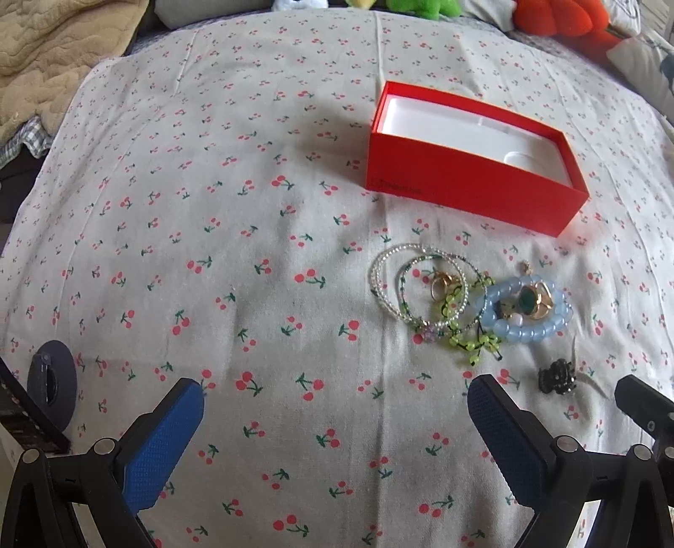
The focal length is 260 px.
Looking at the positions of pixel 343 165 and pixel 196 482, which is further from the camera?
pixel 343 165

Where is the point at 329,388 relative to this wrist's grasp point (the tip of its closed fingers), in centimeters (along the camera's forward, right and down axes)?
(5.0, -0.5, 3.0)

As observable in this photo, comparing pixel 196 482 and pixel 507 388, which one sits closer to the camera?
pixel 196 482

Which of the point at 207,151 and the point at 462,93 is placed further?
the point at 462,93

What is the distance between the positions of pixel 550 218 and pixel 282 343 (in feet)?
0.831

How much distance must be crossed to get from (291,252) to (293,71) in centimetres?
34.3

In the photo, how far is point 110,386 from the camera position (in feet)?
0.544

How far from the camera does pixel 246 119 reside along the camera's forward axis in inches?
12.57

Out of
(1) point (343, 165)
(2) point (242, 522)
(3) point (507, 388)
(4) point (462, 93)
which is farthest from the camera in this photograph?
(4) point (462, 93)

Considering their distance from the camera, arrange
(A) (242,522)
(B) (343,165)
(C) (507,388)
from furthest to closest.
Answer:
1. (B) (343,165)
2. (C) (507,388)
3. (A) (242,522)

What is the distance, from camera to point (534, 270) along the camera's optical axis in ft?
0.780

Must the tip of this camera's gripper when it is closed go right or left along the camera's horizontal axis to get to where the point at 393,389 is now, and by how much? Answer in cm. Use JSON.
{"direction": "right", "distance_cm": 3.6}

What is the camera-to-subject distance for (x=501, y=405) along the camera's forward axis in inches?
3.11

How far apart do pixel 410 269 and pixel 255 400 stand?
147 mm

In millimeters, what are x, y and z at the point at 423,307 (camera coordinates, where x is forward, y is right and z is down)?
(215, 62, 18)

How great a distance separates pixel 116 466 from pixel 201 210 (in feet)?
0.750

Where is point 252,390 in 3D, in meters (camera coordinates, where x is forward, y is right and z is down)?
(0.175, -0.053, 0.067)

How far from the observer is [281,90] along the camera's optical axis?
356 millimetres

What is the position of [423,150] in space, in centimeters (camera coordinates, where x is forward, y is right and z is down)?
(21.5, 6.8, -10.3)

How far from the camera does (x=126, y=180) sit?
27.0cm

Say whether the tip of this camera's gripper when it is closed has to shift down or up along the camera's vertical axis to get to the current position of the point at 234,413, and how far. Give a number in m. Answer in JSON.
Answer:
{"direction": "down", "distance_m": 0.045}

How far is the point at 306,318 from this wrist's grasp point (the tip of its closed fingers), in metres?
0.076

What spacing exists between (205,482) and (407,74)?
0.548 metres

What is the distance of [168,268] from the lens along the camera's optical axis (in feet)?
0.696

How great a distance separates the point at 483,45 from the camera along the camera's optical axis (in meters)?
0.441

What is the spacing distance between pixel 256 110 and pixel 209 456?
369mm

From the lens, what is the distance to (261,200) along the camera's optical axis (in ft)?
0.824
